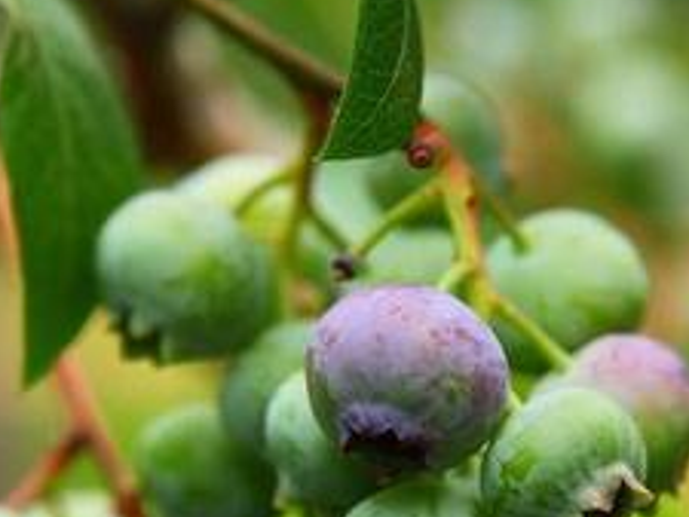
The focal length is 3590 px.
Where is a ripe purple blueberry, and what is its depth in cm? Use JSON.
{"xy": [405, 377], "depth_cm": 21.1}
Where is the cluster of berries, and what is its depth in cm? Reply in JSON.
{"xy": [277, 497], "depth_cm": 23.2}
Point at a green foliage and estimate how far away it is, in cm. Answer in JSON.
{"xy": [56, 151], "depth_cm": 24.9}
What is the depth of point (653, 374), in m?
0.223
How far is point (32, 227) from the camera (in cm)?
24.6
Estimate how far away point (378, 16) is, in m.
0.216
